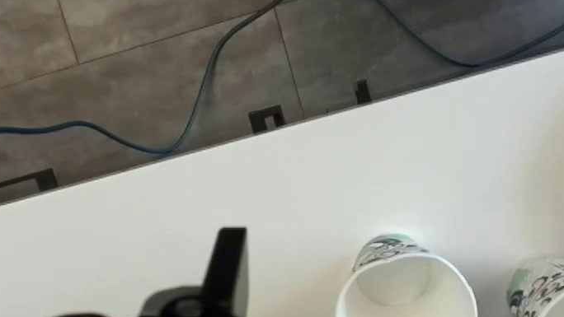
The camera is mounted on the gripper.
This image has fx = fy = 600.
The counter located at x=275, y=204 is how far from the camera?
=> I'd say 0.49 meters.
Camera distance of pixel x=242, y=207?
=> Around 0.49 meters.
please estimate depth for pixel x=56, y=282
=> Somewhere near 0.52 meters.
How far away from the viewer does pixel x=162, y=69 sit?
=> Approximately 1.37 meters.
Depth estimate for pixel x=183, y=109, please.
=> Roughly 1.38 meters.
